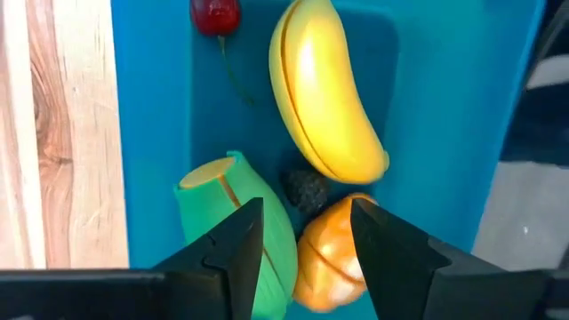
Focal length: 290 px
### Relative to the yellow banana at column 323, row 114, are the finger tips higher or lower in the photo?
lower

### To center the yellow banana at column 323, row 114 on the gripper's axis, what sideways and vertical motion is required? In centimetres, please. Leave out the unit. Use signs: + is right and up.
0.5, 3.3

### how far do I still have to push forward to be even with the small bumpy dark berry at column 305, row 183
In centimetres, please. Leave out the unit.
4.6

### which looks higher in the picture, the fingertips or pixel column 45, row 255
the fingertips

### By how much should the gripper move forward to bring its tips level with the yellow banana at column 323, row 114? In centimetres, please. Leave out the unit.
2.6

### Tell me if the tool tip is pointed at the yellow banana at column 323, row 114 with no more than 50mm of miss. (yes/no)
yes

